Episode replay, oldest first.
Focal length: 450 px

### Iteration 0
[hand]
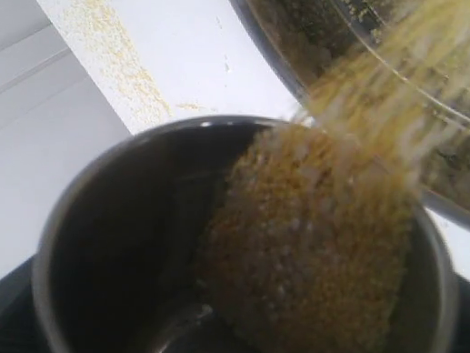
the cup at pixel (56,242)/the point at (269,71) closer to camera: the cup at pixel (56,242)
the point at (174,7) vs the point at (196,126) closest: the point at (196,126)

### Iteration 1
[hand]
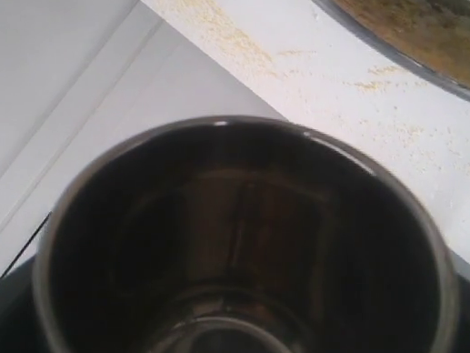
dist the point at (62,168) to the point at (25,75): 8.0 inches
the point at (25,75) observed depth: 35.6 inches
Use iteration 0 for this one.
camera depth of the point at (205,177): 4.3 inches
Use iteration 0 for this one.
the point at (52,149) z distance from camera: 35.9 inches
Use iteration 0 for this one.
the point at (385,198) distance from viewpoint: 3.6 inches
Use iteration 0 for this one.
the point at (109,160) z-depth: 3.9 inches
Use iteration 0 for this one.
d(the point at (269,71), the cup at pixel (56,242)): 7.8 inches
